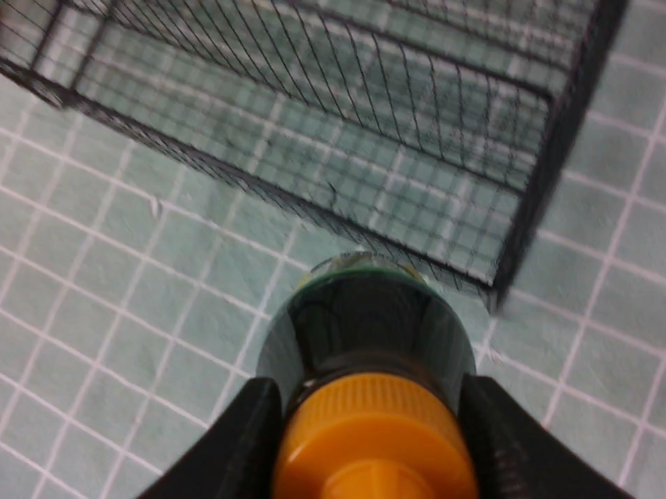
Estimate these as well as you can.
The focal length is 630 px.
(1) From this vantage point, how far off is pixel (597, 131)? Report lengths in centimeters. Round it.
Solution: 40 cm
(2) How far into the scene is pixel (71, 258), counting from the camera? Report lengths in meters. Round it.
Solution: 0.46 m
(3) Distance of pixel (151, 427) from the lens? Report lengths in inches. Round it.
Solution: 17 in
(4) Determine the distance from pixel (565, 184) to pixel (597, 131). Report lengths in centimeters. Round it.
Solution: 4 cm
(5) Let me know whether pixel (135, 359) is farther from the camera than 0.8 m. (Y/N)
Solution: N
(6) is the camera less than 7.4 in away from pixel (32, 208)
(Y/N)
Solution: N
